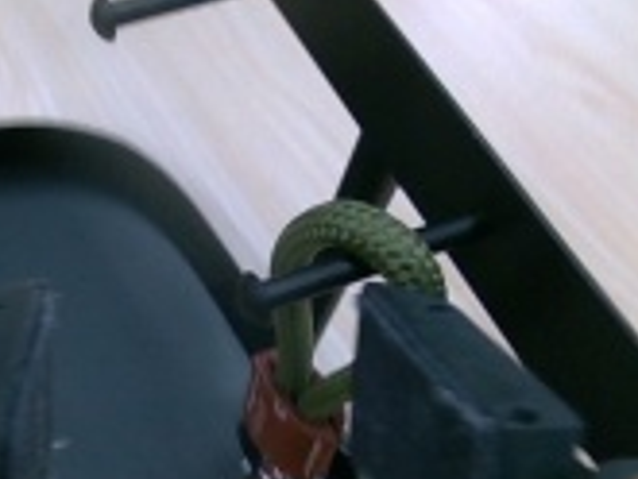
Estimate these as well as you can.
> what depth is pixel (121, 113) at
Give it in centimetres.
Close to 36.9 cm.
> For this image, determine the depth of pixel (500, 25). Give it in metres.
I'd say 0.438 m.
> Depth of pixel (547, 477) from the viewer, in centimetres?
Pixel (547, 477) sits about 7.5 cm away.
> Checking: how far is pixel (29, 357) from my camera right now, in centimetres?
Roughly 8.1 cm.
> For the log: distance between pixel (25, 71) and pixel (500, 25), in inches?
Looks like 9.0 in.
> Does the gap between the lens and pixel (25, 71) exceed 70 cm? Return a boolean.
false
